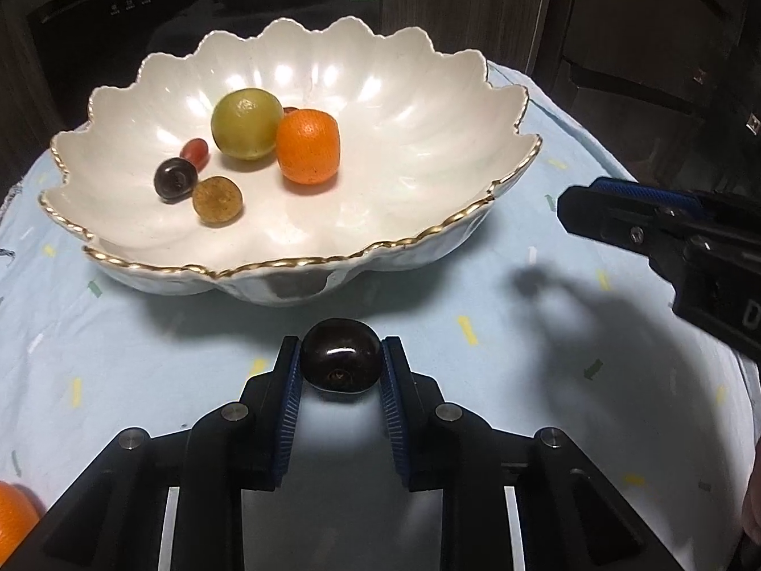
(1) Should the operator aim the camera further left or right to frame the green fruit at (x=245, y=116) in the middle?
Solution: Left
(2) Sorting the image centre and the green fruit at (x=245, y=116) by x descending, which comes first, the centre or the object?
Solution: The centre
